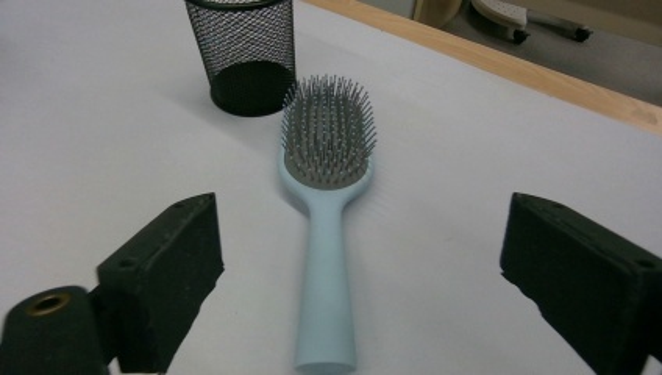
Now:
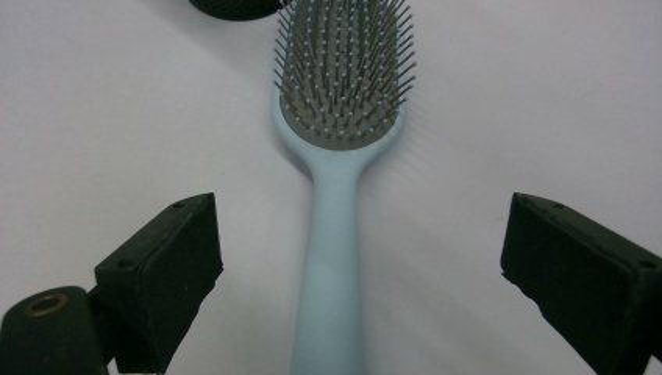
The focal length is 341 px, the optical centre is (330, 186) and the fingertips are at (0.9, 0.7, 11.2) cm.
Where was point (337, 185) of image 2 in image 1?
[327, 214]
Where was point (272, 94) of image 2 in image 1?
[278, 156]
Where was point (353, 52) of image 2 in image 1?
[334, 125]
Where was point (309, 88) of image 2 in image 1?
[306, 145]
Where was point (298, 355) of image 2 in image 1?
[300, 345]
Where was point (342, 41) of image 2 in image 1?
[327, 119]
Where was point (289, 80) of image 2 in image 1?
[292, 142]
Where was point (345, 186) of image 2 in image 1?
[333, 215]
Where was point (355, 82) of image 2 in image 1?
[336, 141]
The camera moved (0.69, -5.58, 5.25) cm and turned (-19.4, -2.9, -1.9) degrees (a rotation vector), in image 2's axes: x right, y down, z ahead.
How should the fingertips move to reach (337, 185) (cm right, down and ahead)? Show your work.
In image 1: (327, 214)
Lens distortion: small
Corrected for the turn = (327, 214) rotated by (19.4, 2.9, 1.9) degrees = (346, 97)
Shift in y = 97 - 185 = -88 px
Pixels from centre = 97 - 186 = -89 px
Depth = (focal length * move down - pixels from centre * move ahead) / shift = (341 * (-5.58) - (-89) * 5.25) / (-88) = (-1902.78 - (-467.25)) / (-88) = -1435.53 / (-88) = 16.3 cm
Right of the camera = (x - centre x) * depth / focal length = (337 - 330) * 16.3 / 341 = 0.3 cm
Down from the camera = (y - centre y) * depth / focal length = (185 - 186) * 16.3 / 341 = 0.0 cm
From the fingertips = (right, down, depth) - fingertips = (0.3, 0.0, 16.3) - (0.9, 0.7, 11.2) = (-0.6, -0.7, 5.1) cm
Is that point where the fingertips would close? no
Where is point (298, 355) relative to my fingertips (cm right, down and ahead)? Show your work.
In image 1: (300, 345)
Lens distortion: small
Corrected for the turn = (300, 345) rotated by (19.4, 2.9, 1.9) degrees = (316, 218)
Shift in y = 218 - 355 = -137 px
Pixels from centre = 218 - 186 = 32 px
Depth = (focal length * move down - pixels from centre * move ahead) / shift = (341 * (-5.58) - 32 * 5.25) / (-137) = (-1902.78 - 168) / (-137) = -2070.78 / (-137) = 15.1 cm
Right of the camera = (x - centre x) * depth / focal length = (298 - 330) * 15.1 / 341 = -1.4 cm
Down from the camera = (y - centre y) * depth / focal length = (355 - 186) * 15.1 / 341 = 7.5 cm
From the fingertips = (right, down, depth) - fingertips = (-1.4, 7.5, 15.1) - (0.9, 0.7, 11.2) = (-2.3, 6.8, 3.9) cm
Is that point where the fingertips would close? no
